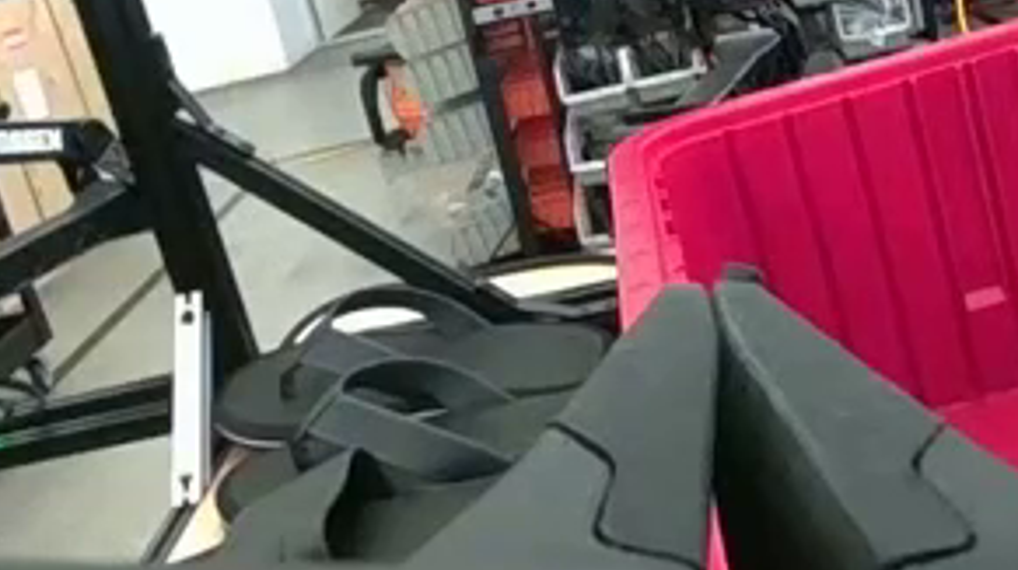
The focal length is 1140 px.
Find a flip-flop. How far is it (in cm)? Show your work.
Pixel: (536, 358)
Opposite edges: (225, 385), (551, 322)
Apparent size = √((551 - 225)² + (385 - 322)²) = 332 px
True size ≈ 24.0 cm
Distance from the camera = focal length × true size / apparent size = 1140 × 24.0 / 332 = 82.4 cm
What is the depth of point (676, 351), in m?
0.09
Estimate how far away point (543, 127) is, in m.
2.92
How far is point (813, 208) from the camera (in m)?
0.58
